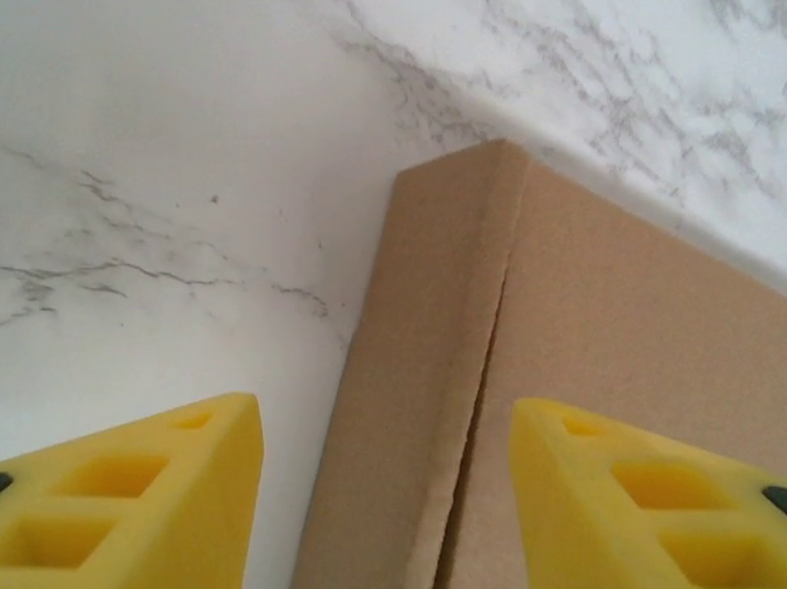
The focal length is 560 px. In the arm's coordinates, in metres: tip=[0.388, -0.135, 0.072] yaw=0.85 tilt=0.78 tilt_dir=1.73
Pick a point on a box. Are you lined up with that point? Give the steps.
Box: pixel (612, 382)
Where the gripper would land if lowered vertically: (265, 373)
Offset right in the image ~ 0.075 m
Offset up in the image ~ -0.001 m
Image right, in the arm's axes = (cos(yaw), sin(yaw)) = (cos(0.85), sin(0.85)) = (0.660, 0.751)
Image up, in the arm's axes = (-sin(yaw), cos(yaw)) = (-0.751, 0.660)
Move = offset right * image right + offset up * image up = 0.075 * (0.660, 0.751) + (-0.001) * (-0.751, 0.660) = (0.050, 0.056) m
Goal = tip + move = (0.388, -0.135) + (0.050, 0.056) = (0.438, -0.079) m
Length of the move = sqrt(0.050**2 + 0.056**2) = 0.075 m
Lined up (within 0.02 m)? 0.075 >= 0.02, so no
